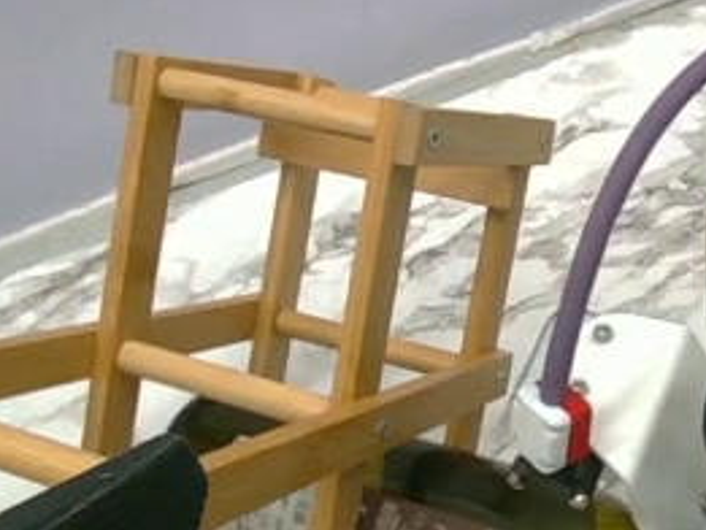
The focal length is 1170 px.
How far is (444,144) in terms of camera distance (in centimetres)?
41.8

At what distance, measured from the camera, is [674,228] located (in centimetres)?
65.1

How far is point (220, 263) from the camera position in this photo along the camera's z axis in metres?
0.724

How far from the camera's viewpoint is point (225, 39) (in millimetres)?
744

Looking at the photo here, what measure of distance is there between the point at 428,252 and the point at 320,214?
79 millimetres

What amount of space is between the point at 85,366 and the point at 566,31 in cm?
44.9

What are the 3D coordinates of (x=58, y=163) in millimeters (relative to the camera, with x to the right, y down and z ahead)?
(-175, -61, 770)

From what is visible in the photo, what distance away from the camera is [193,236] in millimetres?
747

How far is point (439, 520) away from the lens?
0.439 meters

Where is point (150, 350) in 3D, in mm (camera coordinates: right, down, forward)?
(-74, 33, 467)

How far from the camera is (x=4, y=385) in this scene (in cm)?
43.4

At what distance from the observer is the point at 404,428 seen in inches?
17.08

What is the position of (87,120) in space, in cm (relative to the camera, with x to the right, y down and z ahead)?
(-15.4, -8.6, 75.4)

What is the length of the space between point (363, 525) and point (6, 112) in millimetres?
392

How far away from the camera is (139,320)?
0.476m

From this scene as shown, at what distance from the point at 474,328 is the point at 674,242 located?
7.52 inches
